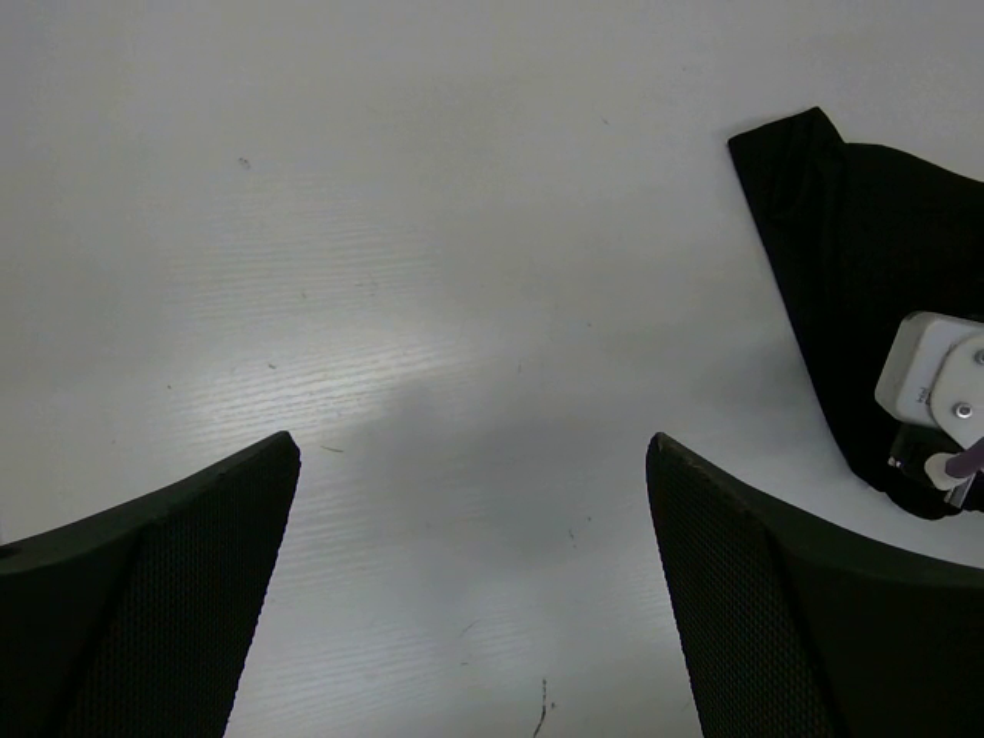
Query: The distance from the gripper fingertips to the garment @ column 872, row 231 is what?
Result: Approx. 0.364 meters
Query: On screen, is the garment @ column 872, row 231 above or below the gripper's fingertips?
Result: Above
